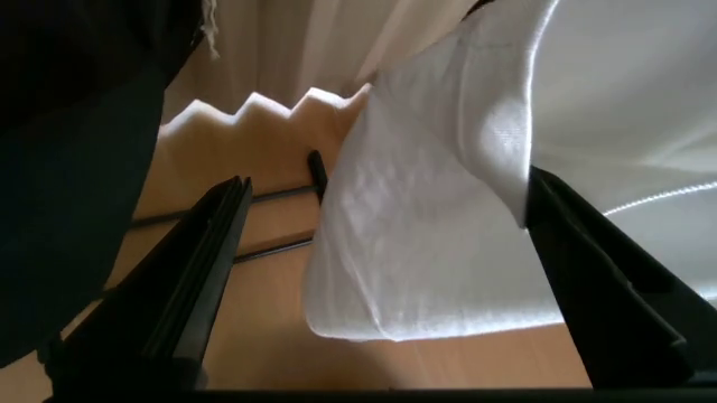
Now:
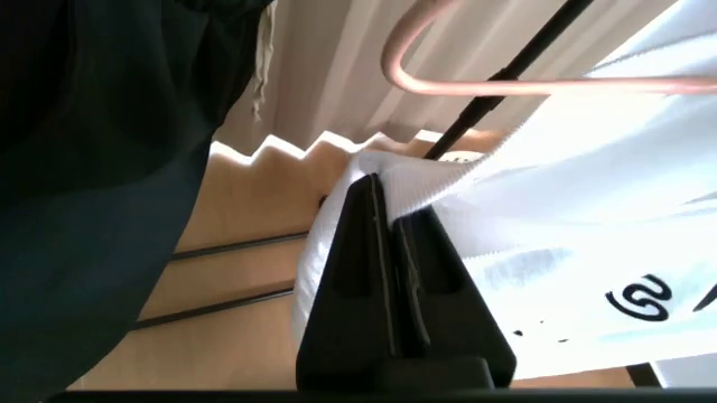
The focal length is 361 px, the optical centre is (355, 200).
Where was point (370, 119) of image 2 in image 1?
[360, 68]
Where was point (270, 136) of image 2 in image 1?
[253, 93]
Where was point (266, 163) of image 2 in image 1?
[250, 123]
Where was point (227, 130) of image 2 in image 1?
[203, 86]
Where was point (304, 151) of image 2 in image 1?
[290, 110]
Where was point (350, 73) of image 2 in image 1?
[332, 19]
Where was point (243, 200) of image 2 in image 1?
[230, 162]
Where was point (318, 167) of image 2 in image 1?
[306, 125]
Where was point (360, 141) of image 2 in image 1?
[348, 95]
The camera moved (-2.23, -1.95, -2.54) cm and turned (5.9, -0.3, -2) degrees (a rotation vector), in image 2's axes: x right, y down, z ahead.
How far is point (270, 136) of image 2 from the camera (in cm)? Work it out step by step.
In image 1: (253, 93)
Lens distortion: small
Without the rotation = (253, 93) rotated by (-5.9, 0.3, 2) degrees = (261, 129)
Disparity in x = 261 - 270 = -9 px, too small to triangulate
Depth by eye: about 117.1 cm
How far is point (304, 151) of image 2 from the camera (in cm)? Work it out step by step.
In image 1: (290, 110)
Lens distortion: small
Without the rotation = (290, 110) rotated by (-5.9, 0.3, 2) degrees = (296, 147)
Disparity in x = 296 - 304 = -8 px, too small to triangulate
Depth by eye: about 126.0 cm
